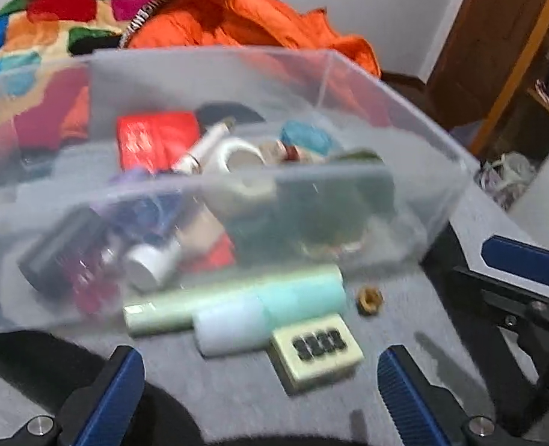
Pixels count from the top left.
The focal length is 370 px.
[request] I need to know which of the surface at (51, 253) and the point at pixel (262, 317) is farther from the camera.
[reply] The point at pixel (262, 317).
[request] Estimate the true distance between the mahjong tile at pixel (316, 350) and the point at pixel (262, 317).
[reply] 2.6 centimeters.
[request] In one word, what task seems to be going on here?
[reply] Tidying
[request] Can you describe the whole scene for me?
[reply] A see-through plastic container holding a jumble of small things, including something red and some white pieces, stands on a grey surface. In front of it lie a pale green stick-like object, a pale blue-green cylinder, a small light green and cream block with dark marks, and a little brown ring-like piece. Dark gripper parts show at the edges, and bright orange and multicoloured fabric is visible behind the container.
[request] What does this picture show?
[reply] A clear plastic bin full of assorted small items sits on a grey surface, with a few small objects lying in front of it near dark gripper parts.
